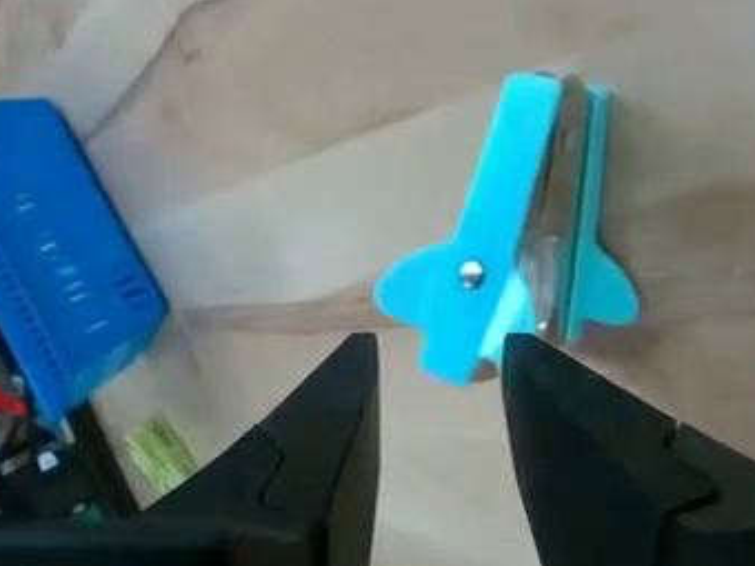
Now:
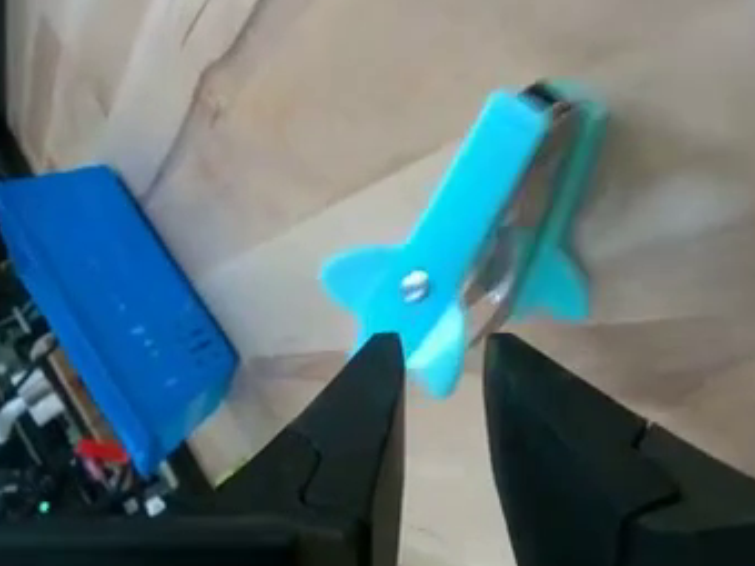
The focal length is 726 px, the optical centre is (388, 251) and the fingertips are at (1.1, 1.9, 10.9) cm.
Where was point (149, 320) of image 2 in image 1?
[79, 262]
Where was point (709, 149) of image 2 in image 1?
[708, 126]
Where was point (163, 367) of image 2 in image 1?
[88, 312]
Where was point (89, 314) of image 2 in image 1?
[18, 249]
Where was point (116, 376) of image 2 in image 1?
[46, 320]
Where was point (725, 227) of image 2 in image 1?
[709, 198]
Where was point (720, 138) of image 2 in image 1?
[720, 117]
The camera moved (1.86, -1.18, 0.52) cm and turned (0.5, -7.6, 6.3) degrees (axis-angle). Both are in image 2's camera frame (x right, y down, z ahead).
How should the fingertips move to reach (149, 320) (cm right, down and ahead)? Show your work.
Same point in image 1: (79, 262)
Lens distortion: small
Without the rotation = (79, 262) rotated by (-0.5, 7.6, -6.3) degrees = (190, 295)
Disparity in x = 190 − 149 = 41 px
Pixels from centre = 190 − 388 = -198 px
Depth = (focal length × move right − pixels from centre × move ahead) ÷ disparity = (726 × 1.86 − (-198) × 0.52) ÷ 41 = (1350.36 − (-102.96)) ÷ 41 = 1453.32 ÷ 41 = 35.4 cm
Right of the camera = (x − centre x) × depth ÷ focal length = (149 − 388) × 35.4 ÷ 726 = -11.7 cm
Down from the camera = (y − centre y) × depth ÷ focal length = (320 − 251) × 35.4 ÷ 726 = 3.4 cm
From the fingertips = (right, down, depth) − fingertips = (-11.7, 3.4, 35.4) − (1.1, 1.9, 10.9) = (-12.8, 1.5, 24.5) cm
Would the fingertips close on that exact spot? no
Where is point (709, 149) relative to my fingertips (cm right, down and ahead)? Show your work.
Same point in image 1: (708, 126)
Lens distortion: small
Without the rotation = (708, 126) rotated by (-0.5, 7.6, -6.3) degrees = (813, 82)
Disparity in x = 813 − 709 = 104 px
Pixels from centre = 813 − 388 = 425 px
Depth = (focal length × move right − pixels from centre × move ahead) ÷ disparity = (726 × 1.86 − 425 × 0.52) ÷ 104 = (1350.36 − 221) ÷ 104 = 1129.36 ÷ 104 = 10.9 cm
Right of the camera = (x − centre x) × depth ÷ focal length = (709 − 388) × 10.9 ÷ 726 = 4.8 cm
Down from the camera = (y − centre y) × depth ÷ focal length = (149 − 251) × 10.9 ÷ 726 = -1.5 cm
From the fingertips = (right, down, depth) − fingertips = (4.8, -1.5, 10.9) − (1.1, 1.9, 10.9) = (3.7, -3.4, 0.0) cm
Would the fingertips close on that exact spot? no
